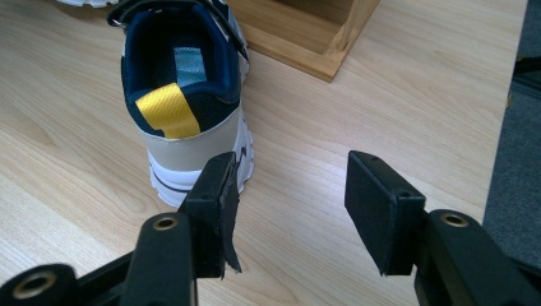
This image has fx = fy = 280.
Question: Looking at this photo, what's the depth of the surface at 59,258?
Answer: about 19.4 cm

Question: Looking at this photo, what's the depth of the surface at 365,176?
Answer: about 8.7 cm

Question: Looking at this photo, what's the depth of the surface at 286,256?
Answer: about 20.0 cm

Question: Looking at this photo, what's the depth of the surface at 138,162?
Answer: about 22.9 cm

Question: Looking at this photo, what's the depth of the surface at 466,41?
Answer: about 31.0 cm

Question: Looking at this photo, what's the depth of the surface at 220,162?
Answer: about 9.6 cm

